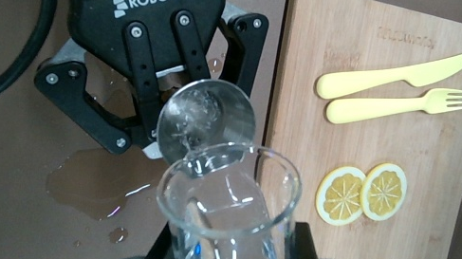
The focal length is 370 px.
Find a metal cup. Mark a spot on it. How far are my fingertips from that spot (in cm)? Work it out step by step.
Where the fingertips would meet: pixel (240, 241), depth ~ 16.4 cm
Metal cup: pixel (208, 120), depth ~ 17.2 cm
Ahead = object depth - fingertip depth = 17.2 - 16.4 = 0.8 cm
Right of the fingertips ~ -1.5 cm
Down from the fingertips ~ -5.4 cm
Distance = sqrt(ahead**2 + right**2 + down**2) = sqrt(0.8**2 + (-1.5)**2 + (-5.4)**2) = 5.7 cm
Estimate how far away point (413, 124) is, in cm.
36.1
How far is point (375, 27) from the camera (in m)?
0.326
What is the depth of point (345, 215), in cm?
35.0
